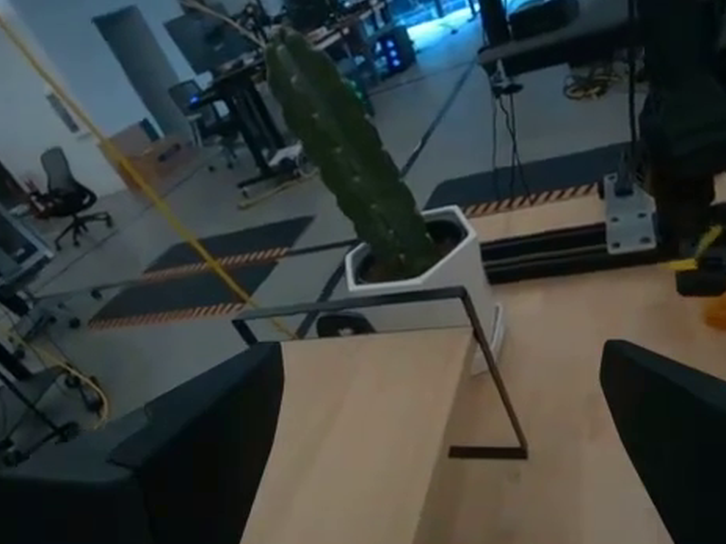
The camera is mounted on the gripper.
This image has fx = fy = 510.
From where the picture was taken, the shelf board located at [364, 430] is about 30 cm away.
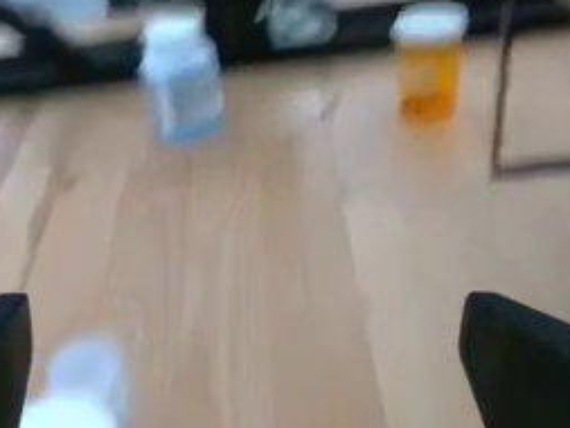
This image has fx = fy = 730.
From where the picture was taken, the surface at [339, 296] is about 38 cm away.
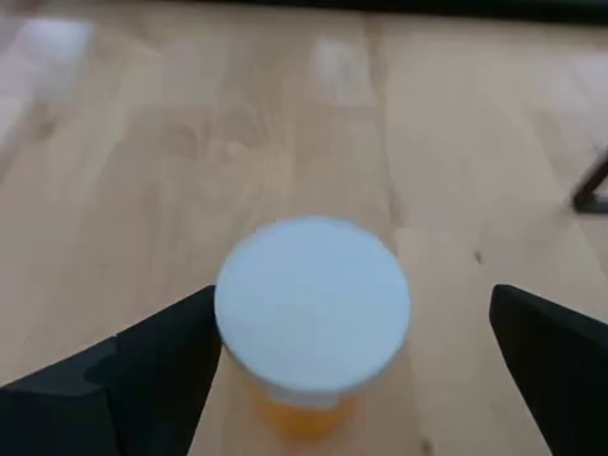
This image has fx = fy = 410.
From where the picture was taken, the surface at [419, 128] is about 23 cm away.
